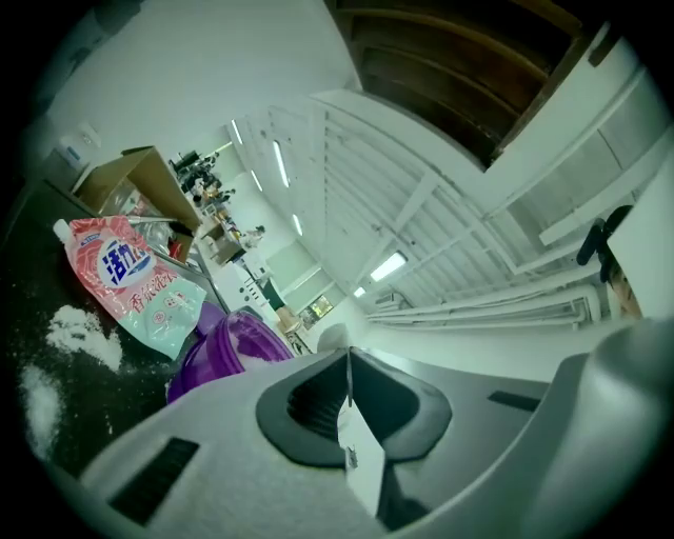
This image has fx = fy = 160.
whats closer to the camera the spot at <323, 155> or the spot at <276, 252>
the spot at <323, 155>
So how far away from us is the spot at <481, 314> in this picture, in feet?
~4.3 feet
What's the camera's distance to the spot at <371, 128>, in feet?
~3.8 feet
